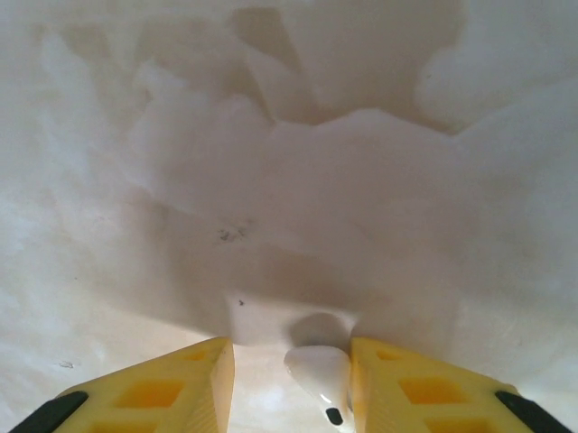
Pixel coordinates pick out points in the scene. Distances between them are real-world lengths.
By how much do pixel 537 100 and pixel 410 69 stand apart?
23mm

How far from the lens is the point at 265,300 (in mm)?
91

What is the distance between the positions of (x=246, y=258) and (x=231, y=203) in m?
0.01

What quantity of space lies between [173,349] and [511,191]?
96 mm

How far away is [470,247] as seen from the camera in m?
0.07

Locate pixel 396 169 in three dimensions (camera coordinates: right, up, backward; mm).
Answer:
(21, 10, -71)

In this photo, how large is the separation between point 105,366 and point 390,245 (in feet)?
0.33

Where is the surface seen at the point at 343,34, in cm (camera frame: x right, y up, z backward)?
(1.0, 3.3, -6.2)

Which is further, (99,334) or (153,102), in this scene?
(99,334)

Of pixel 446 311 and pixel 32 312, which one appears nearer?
pixel 446 311

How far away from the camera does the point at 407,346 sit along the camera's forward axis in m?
0.09

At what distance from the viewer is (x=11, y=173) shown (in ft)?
0.29

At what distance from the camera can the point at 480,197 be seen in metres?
0.07

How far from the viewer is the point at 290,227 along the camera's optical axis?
0.264ft

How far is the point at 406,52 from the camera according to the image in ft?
0.20

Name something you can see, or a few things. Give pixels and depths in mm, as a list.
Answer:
- white earbud [321, 372]: 91 mm

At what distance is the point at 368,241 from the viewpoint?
0.257 feet
